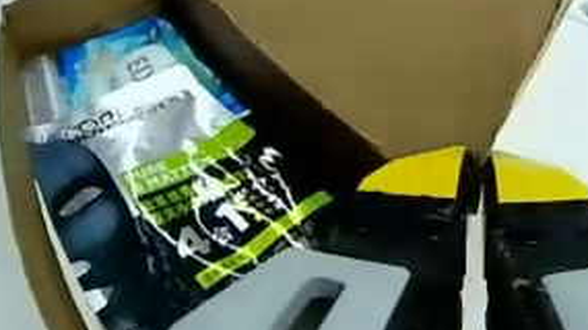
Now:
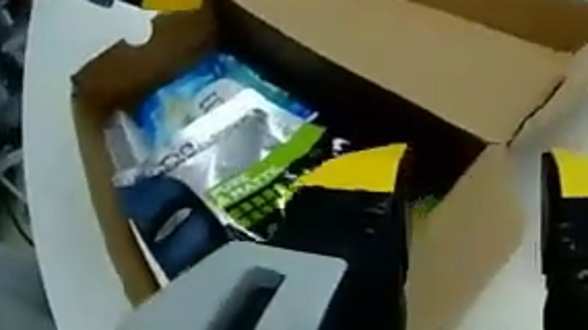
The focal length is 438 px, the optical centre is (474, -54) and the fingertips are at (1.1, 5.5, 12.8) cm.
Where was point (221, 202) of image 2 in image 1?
[135, 189]
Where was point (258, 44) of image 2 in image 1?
[197, 19]
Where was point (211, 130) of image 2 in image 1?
[135, 103]
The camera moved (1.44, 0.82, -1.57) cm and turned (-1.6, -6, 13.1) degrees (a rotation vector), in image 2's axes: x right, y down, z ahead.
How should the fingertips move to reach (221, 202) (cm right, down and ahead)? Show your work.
Match in image 1: (135, 189)
Lens distortion: too large to triangulate
Depth ≈ 15.1 cm
Right of the camera ≈ -11.6 cm
Down from the camera ≈ 11.8 cm
Offset = (right, down, depth) - fingertips = (-11.6, 11.8, 15.1) - (1.1, 5.5, 12.8) = (-12.7, 6.3, 2.3) cm
If I closed now, would that point be between the fingertips? no
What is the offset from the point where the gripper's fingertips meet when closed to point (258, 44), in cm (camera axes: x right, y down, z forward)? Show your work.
Match in image 1: (197, 19)
Lens distortion: too large to triangulate
Depth ≈ 27.6 cm
Right of the camera ≈ -15.2 cm
Down from the camera ≈ 6.9 cm
Offset = (right, down, depth) - fingertips = (-15.2, 6.9, 27.6) - (1.1, 5.5, 12.8) = (-16.3, 1.4, 14.8) cm
If I closed now, would that point be between the fingertips? no
